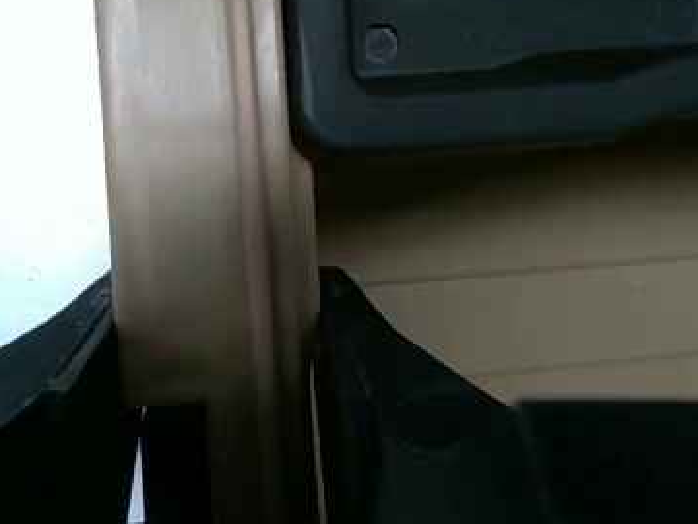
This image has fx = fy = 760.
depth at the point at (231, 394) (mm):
117
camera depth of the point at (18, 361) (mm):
91
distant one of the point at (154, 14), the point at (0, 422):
point at (154, 14)
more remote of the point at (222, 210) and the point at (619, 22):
point at (619, 22)
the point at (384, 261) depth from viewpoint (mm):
252
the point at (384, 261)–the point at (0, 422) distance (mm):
189
